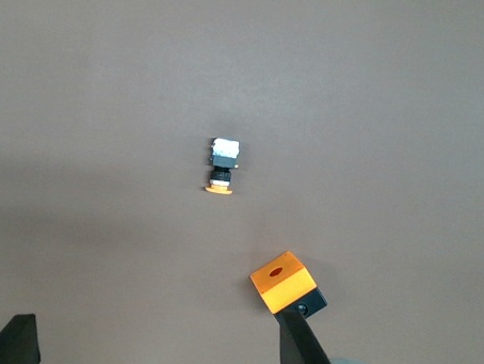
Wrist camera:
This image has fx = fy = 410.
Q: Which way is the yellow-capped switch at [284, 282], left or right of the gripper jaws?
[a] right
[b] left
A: a
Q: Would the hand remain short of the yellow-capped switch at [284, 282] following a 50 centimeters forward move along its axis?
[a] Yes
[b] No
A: b
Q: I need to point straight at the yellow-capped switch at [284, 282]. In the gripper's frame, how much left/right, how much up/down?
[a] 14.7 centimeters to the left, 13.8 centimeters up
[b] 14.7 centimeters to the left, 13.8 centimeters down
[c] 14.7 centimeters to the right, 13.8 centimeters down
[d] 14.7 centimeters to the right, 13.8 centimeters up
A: c
